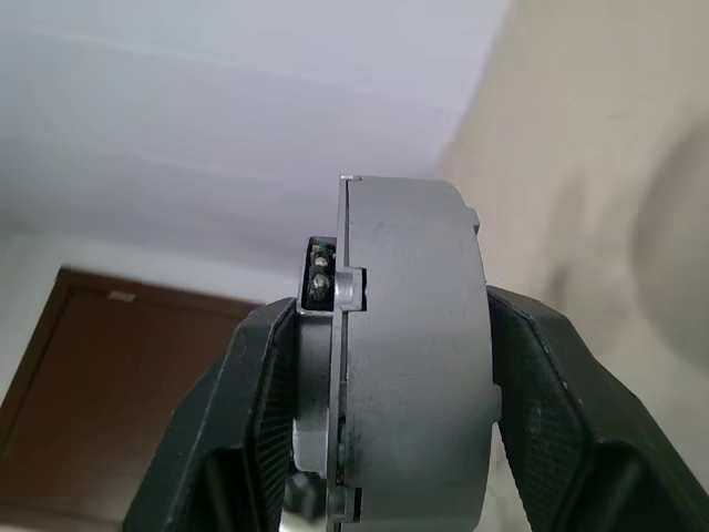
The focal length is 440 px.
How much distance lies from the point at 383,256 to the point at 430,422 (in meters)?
0.032

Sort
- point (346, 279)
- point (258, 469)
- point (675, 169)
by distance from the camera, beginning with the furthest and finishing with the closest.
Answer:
point (675, 169) > point (346, 279) > point (258, 469)

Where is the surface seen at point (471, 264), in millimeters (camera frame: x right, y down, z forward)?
(25, 0, 88)

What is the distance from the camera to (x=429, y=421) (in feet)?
0.249

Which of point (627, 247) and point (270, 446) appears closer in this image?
point (270, 446)

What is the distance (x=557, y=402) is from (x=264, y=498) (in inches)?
1.80

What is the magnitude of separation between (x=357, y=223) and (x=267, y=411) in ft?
0.147

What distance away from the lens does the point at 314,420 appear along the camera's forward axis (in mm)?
88

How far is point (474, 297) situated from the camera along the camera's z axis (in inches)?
3.26

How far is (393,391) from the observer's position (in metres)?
0.076

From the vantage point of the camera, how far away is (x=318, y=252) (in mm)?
105

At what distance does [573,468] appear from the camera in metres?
0.061

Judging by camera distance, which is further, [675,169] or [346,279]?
[675,169]

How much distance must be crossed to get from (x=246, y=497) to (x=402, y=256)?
0.051 metres

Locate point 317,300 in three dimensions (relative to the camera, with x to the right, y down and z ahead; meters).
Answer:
(-0.007, 0.007, 0.091)

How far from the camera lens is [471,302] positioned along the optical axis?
0.270 feet

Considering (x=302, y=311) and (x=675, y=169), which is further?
(x=675, y=169)

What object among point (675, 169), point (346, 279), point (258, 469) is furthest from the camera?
point (675, 169)

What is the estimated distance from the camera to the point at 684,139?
0.650 ft

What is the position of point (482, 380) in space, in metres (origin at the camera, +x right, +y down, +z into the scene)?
(0.024, 0.020, 0.077)

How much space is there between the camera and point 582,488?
0.061 meters
